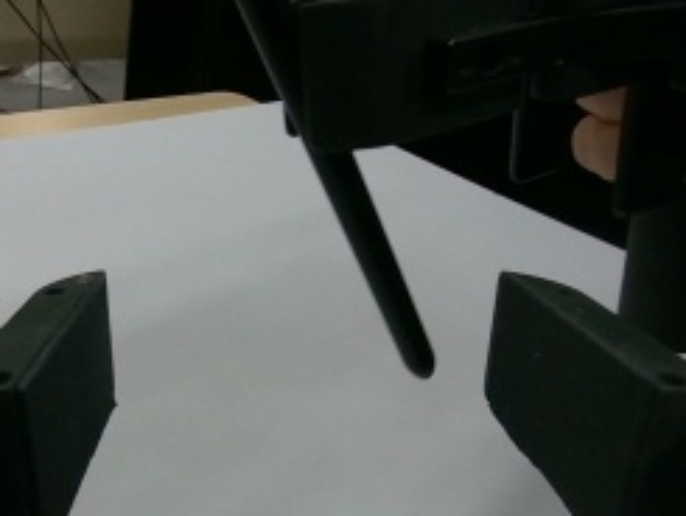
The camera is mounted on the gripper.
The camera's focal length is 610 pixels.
1. Find the depth of the surface at (289,68).
The depth is 0.10 metres.
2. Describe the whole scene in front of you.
My two dark gripper jaws are open on either side of the view, above a plain pale surface. A dark device with a slim black rod angled downward fills the upper part, and part of someone's hand shows at the right. In the background at the upper left there is a light wooden edge and some thin dark lines that look like cables.
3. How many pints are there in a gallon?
There are eight pints in a gallon.
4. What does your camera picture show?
It shows a black rod angled down from a dark device over a pale surface, with my open gripper jaws at the sides and part of a person's hand at the right.
5. I want to know how far the stick at pixel (371,250) is from the camera.
It's roughly 0.12 metres from the lens.
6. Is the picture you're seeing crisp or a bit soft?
It's a bit soft and grainy, with little detail visible in the dark areas.
